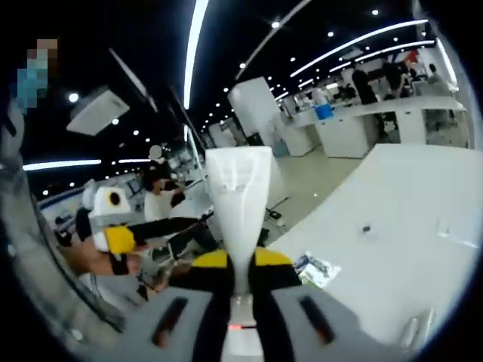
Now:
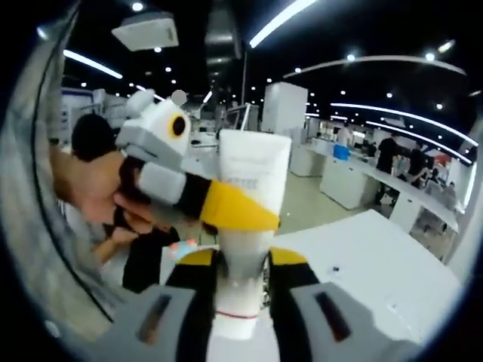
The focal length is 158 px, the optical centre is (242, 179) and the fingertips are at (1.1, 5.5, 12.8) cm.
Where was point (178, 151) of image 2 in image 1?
[122, 213]
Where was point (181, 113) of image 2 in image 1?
[113, 190]
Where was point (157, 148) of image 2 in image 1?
[113, 220]
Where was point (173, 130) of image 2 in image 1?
[113, 203]
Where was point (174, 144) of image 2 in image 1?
[119, 210]
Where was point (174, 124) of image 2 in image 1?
[111, 199]
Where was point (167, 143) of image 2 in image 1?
[115, 213]
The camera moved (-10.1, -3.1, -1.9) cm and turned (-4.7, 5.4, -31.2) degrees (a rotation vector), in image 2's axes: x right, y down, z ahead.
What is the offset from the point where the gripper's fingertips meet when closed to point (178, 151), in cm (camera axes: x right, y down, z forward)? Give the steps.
Match in image 1: (122, 213)
Lens distortion: too large to triangulate
Depth by eye ≈ 16.8 cm
Right of the camera ≈ -7.3 cm
Down from the camera ≈ -3.2 cm
From the fingertips = (right, down, depth) - fingertips = (-7.3, -3.2, 16.8) - (1.1, 5.5, 12.8) = (-8.4, -8.7, 4.0) cm
Between the fingers? no
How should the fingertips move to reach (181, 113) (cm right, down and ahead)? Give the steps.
Match in image 1: (113, 190)
Lens distortion: too large to triangulate
Depth by eye ≈ 15.4 cm
Right of the camera ≈ -6.7 cm
Down from the camera ≈ -7.2 cm
From the fingertips = (right, down, depth) - fingertips = (-6.7, -7.2, 15.4) - (1.1, 5.5, 12.8) = (-7.8, -12.7, 2.6) cm
Between the fingers? no
